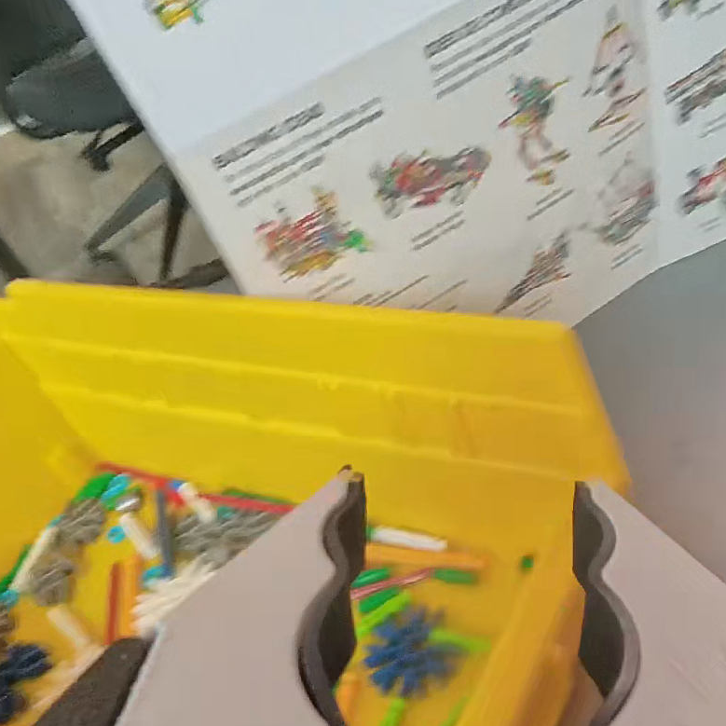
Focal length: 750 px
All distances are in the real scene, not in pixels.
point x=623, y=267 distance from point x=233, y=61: 19.1cm.
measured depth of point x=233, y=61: 28.1cm.
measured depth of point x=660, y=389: 31.7cm.
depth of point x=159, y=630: 9.6cm.
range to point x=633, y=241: 36.5cm.
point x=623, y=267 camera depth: 36.9cm.
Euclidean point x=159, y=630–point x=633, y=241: 32.2cm.
